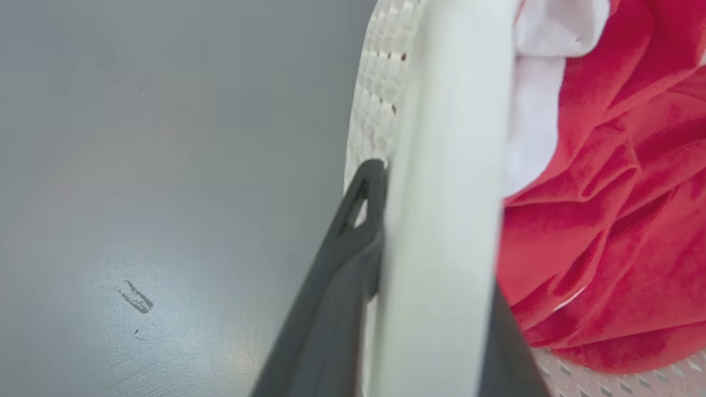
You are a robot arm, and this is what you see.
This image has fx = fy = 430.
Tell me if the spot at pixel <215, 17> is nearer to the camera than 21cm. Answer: yes
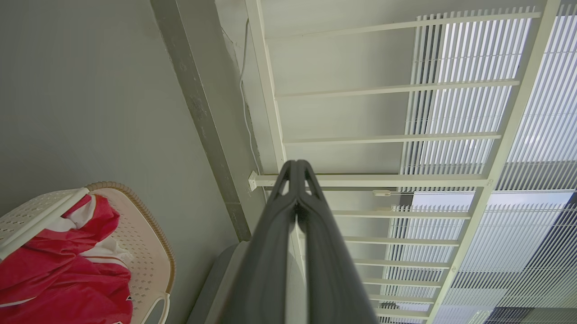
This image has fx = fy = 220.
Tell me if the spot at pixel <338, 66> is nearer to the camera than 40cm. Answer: no
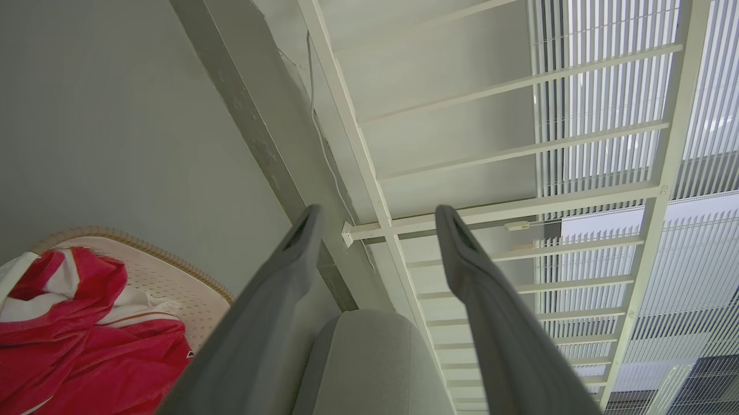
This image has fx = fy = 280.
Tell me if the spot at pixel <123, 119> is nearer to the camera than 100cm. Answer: yes
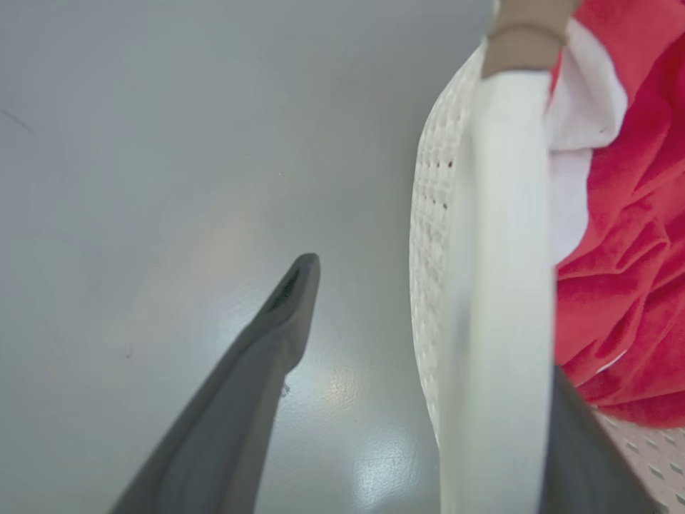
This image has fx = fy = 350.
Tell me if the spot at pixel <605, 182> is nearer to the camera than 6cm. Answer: no
